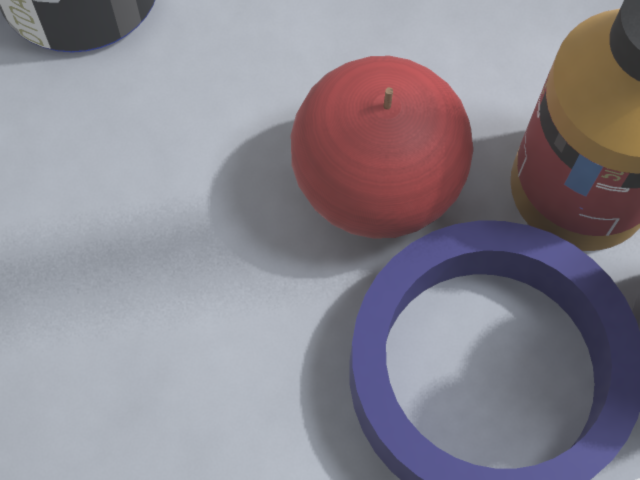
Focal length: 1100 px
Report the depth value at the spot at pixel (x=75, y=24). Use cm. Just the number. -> 41.6
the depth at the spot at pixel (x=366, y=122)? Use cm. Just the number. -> 36.2
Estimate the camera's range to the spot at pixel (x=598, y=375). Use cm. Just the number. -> 38.4
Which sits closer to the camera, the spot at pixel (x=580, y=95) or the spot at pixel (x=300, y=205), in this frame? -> spot at pixel (x=580, y=95)
